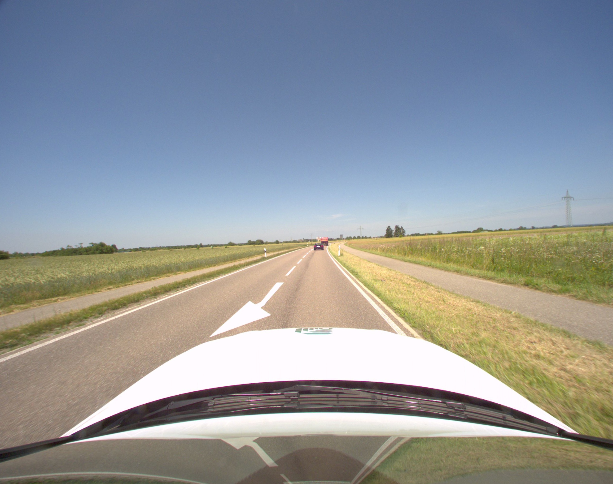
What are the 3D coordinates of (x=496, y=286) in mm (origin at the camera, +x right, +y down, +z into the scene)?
(6816, 1639, 8395)

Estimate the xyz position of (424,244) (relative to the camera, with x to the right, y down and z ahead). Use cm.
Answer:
(1111, 34, 2251)

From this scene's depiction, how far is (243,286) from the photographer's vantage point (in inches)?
318

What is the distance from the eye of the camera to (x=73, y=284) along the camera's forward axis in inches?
430

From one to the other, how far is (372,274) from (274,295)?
5.08 meters

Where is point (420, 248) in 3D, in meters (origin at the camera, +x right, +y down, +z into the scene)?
(10.87, 0.75, 22.77)

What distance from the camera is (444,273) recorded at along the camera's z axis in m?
11.9

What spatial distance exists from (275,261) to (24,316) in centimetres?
1287

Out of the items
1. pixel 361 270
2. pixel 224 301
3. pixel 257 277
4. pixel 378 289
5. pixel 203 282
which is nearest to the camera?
pixel 224 301

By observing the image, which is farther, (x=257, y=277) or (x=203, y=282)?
(x=257, y=277)

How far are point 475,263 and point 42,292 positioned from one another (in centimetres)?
2101

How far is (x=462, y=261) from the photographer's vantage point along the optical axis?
572 inches

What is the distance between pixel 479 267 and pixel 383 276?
660 centimetres

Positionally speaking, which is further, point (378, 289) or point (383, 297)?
point (378, 289)

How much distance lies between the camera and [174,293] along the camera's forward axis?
7.16m

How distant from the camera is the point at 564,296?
6.63 m

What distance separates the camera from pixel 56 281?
10.5 meters

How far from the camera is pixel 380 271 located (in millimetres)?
11118

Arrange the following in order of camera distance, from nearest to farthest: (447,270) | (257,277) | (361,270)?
(257,277) < (361,270) < (447,270)

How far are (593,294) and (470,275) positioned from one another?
442 cm

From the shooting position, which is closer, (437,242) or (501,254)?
(501,254)

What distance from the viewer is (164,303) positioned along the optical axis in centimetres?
592

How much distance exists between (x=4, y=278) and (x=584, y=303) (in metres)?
21.3
